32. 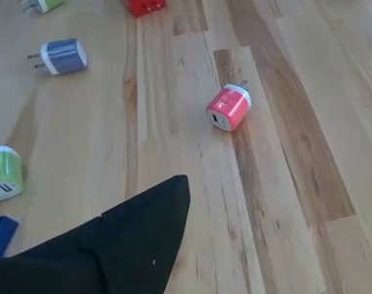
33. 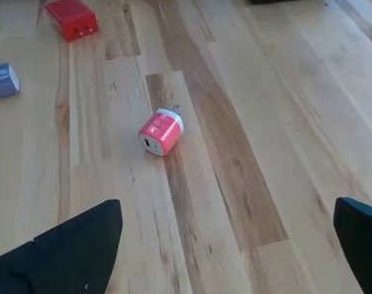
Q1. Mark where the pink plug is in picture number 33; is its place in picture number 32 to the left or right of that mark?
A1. Right

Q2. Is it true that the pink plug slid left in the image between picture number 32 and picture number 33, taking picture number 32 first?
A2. Yes

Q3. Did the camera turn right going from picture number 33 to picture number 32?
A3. No

